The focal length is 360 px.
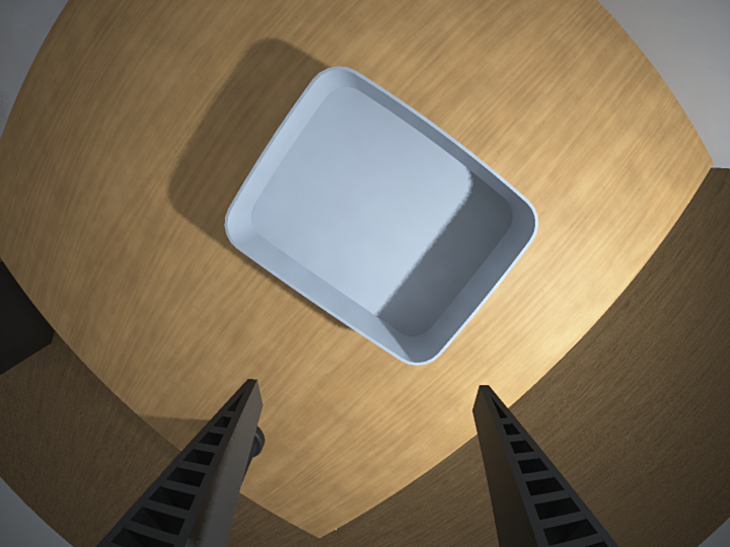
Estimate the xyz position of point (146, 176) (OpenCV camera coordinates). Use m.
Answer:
(-0.345, -0.153, 0.485)

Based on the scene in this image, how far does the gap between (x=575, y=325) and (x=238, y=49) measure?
0.668 meters

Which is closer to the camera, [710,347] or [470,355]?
[470,355]

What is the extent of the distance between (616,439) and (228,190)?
189.5cm

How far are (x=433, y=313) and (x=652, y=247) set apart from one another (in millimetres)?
398

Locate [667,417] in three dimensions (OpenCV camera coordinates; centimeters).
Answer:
(156.1, 74.5, 129.7)

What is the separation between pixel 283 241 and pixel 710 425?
2.520m

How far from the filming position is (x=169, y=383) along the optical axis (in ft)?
1.903

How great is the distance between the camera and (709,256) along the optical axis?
3.550ft

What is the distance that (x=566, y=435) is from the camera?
1325mm

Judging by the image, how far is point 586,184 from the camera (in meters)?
0.455

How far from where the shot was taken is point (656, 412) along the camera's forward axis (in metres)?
1.289

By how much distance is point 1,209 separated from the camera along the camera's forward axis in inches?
20.16

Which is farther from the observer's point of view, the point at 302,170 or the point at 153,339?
the point at 153,339

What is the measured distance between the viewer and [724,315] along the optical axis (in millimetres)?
1143

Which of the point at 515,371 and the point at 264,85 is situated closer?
the point at 264,85

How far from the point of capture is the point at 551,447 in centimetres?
134.4
